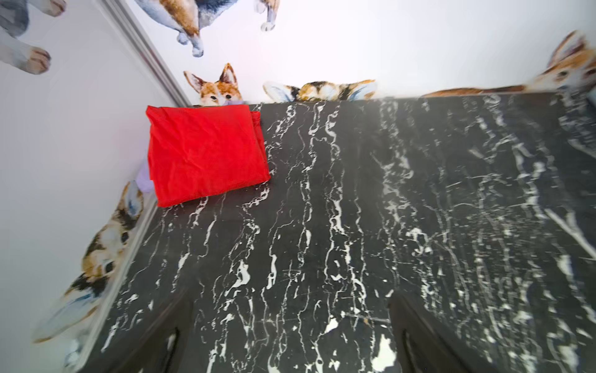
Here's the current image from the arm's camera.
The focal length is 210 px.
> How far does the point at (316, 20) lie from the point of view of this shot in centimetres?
41.0 centimeters
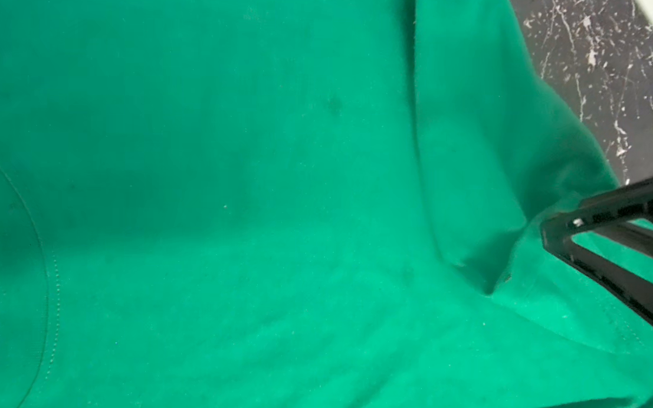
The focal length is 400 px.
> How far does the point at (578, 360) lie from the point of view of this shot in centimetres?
25.0 centimeters
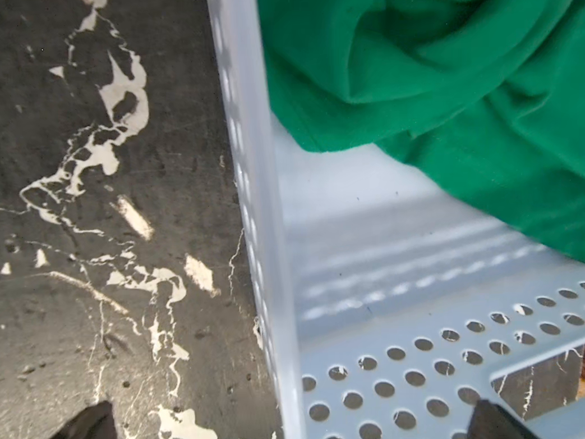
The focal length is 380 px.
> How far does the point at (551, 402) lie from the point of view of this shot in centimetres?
26.4 centimeters
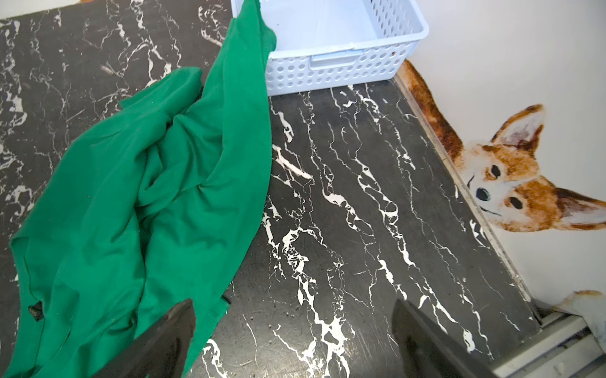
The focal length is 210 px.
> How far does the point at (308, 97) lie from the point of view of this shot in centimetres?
34.4 centimeters
